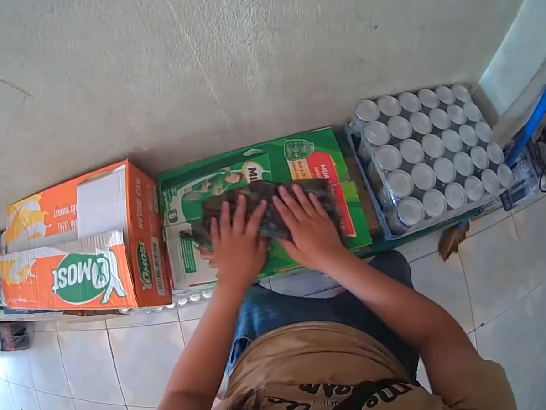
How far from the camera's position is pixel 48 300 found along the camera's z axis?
0.395 m

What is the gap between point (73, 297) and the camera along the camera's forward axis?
394 millimetres

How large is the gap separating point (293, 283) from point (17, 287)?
3.068 feet

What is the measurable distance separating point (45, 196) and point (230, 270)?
438 mm

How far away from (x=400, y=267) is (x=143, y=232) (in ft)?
2.251

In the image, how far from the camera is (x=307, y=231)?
486 mm

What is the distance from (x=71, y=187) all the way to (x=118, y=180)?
13.2cm

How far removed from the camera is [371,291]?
0.411 metres

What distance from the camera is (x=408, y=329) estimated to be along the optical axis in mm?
345

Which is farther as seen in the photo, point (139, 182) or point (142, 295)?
point (139, 182)

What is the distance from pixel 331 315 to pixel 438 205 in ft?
0.884

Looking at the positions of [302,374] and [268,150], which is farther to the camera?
[268,150]

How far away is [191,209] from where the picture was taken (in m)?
0.542

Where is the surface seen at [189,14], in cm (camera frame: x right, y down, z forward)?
(-9.1, -22.1, 25.7)

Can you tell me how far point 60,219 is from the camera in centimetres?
45.7

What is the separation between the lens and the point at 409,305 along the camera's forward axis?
0.370 m

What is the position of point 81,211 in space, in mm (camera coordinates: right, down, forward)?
(-354, 14, 430)

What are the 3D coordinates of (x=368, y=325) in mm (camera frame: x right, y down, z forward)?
(152, 188, 391)

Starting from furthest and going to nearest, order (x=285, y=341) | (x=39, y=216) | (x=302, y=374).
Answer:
(x=39, y=216) > (x=285, y=341) > (x=302, y=374)

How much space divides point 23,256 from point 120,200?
29.3cm

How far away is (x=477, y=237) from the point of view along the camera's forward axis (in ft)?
3.185

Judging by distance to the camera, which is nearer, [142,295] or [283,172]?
[142,295]

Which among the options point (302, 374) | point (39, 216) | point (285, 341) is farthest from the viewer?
point (39, 216)
